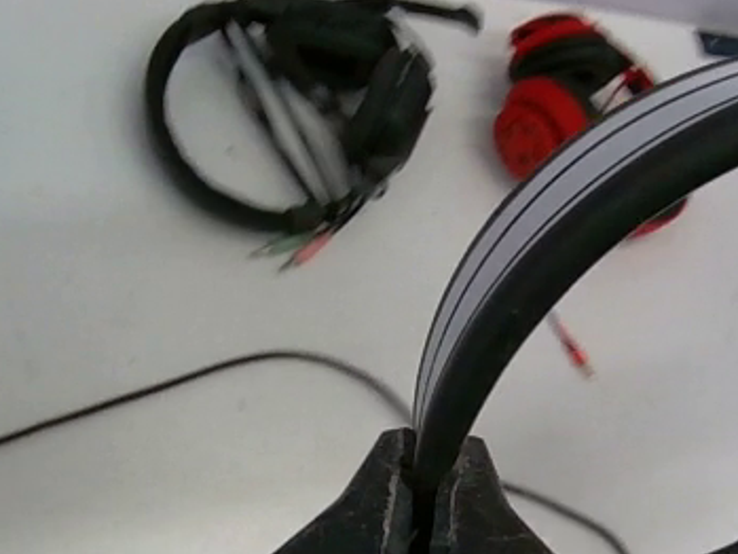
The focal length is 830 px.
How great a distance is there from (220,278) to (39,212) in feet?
0.369

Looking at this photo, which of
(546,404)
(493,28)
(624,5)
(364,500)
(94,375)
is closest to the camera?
(364,500)

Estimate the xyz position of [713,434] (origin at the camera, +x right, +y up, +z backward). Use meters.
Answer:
(0.278, -0.126, -0.636)

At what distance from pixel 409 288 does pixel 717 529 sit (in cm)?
30.4

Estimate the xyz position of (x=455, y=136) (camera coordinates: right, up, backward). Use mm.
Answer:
(70, 110, -664)

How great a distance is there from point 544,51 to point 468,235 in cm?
14.9

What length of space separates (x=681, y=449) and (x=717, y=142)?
580mm

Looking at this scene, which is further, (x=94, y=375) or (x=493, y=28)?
(x=493, y=28)

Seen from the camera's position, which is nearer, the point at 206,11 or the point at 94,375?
the point at 94,375

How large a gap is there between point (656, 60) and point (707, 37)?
0.286 feet

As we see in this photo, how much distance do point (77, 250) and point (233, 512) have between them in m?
0.185

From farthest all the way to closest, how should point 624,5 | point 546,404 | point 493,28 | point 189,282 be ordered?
1. point 624,5
2. point 493,28
3. point 546,404
4. point 189,282

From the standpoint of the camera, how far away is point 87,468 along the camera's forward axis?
0.481 meters

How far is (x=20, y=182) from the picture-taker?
1.759 ft

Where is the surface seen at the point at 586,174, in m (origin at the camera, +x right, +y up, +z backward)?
(0.029, 0.014, -0.110)

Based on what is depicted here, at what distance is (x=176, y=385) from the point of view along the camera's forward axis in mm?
516

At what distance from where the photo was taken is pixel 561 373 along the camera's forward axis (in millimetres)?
611

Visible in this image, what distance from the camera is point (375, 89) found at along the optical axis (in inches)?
22.13

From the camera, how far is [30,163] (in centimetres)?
54.3

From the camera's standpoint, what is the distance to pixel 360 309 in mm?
576

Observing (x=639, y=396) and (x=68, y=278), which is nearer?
(x=68, y=278)

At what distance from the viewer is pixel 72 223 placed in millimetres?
536

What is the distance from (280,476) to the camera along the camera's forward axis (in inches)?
20.21
